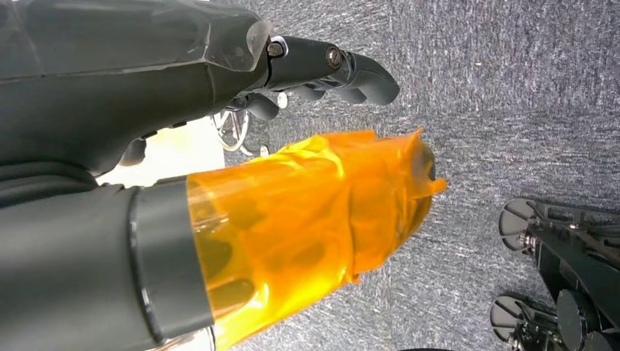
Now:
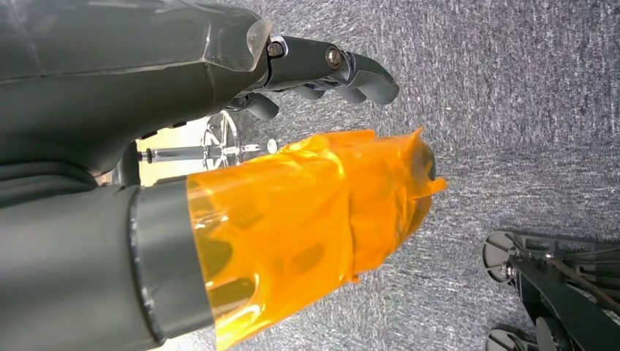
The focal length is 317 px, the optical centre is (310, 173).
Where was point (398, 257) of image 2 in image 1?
hidden
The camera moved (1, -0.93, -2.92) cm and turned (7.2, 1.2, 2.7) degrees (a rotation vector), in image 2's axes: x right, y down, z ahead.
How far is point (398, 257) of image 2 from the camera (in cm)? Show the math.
Same point in image 1: hidden, so can't triangulate
Depth: about 71.6 cm
